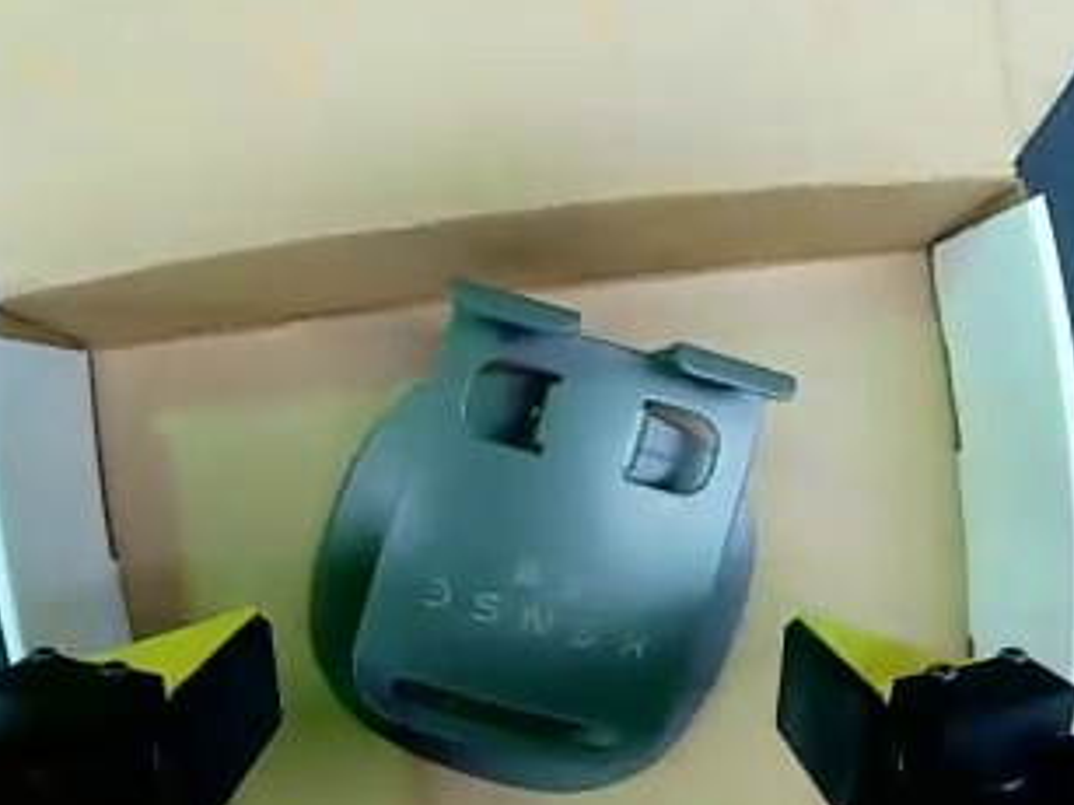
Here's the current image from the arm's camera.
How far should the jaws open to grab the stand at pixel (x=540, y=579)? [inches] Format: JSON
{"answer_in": 3.2}
